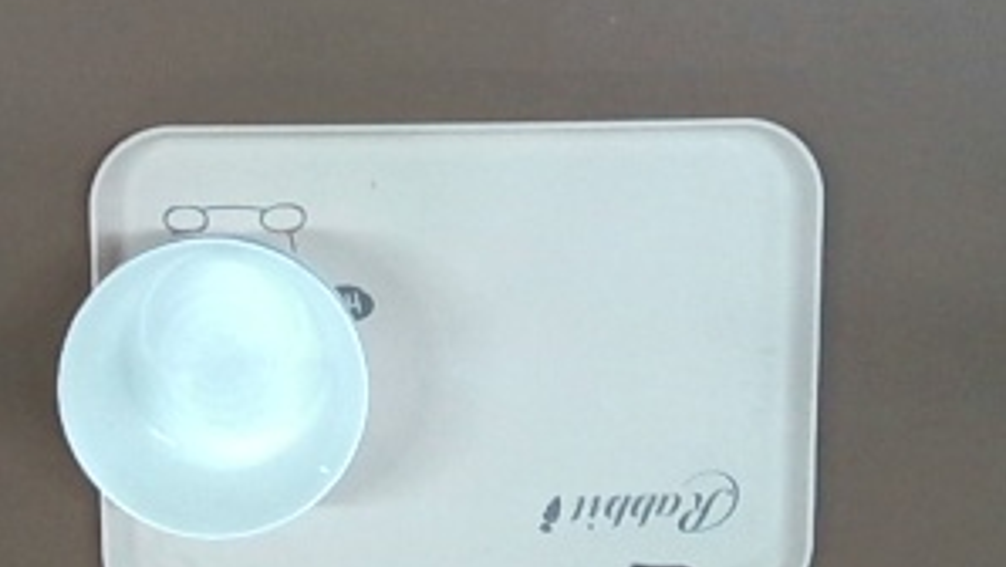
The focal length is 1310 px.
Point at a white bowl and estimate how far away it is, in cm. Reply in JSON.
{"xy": [217, 376], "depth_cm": 54.4}
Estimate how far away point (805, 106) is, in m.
0.552
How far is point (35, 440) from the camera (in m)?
0.564
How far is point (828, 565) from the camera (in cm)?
57.3
